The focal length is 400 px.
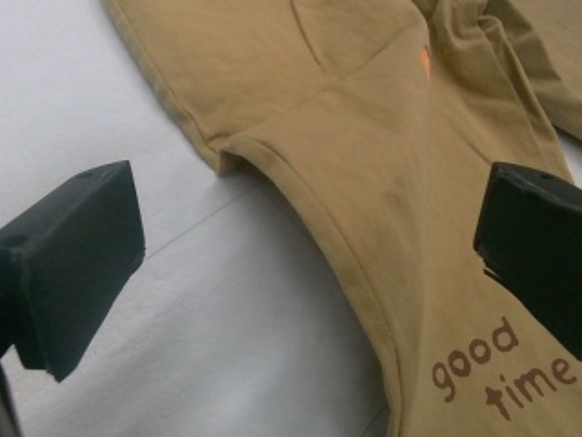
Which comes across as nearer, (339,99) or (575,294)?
(575,294)

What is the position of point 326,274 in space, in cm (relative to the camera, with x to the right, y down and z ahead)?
(1.4, 2.2, 15.4)

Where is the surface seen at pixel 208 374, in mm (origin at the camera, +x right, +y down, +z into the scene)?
(-27, 51, 129)

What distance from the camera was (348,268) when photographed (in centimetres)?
10.8

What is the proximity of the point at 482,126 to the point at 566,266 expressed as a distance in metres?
0.15

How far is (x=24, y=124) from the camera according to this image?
0.16 m

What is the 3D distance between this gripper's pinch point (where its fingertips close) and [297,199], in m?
0.008

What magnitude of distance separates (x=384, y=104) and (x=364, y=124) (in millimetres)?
15

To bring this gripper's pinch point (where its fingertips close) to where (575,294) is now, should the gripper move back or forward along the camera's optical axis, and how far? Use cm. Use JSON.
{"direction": "back", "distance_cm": 3.8}

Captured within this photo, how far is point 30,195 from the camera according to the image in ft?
0.47

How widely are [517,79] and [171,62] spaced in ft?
0.55

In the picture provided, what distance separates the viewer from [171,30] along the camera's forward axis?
0.19 meters

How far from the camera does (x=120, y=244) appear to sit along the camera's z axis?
8.5 cm

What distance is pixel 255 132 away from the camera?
5.46 inches

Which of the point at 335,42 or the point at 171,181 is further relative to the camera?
the point at 335,42

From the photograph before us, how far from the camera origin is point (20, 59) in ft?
0.57

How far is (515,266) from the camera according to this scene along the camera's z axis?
0.08m

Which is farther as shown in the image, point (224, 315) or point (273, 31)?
point (273, 31)

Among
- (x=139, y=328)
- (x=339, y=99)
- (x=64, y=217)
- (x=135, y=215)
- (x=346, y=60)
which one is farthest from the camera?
(x=346, y=60)

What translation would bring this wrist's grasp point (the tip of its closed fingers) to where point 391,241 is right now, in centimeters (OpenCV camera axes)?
(2.7, 1.1, 0.8)

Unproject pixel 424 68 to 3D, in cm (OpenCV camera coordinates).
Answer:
(5.7, -6.4, 16.9)

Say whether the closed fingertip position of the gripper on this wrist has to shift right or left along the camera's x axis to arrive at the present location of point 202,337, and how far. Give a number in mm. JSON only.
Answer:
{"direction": "left", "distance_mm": 32}

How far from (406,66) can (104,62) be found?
0.448 ft

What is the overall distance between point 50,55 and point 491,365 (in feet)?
0.74

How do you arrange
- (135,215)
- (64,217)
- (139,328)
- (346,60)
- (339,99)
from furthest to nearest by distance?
(346,60)
(339,99)
(139,328)
(135,215)
(64,217)

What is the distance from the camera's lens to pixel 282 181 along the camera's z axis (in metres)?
0.12

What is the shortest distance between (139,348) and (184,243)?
40 millimetres
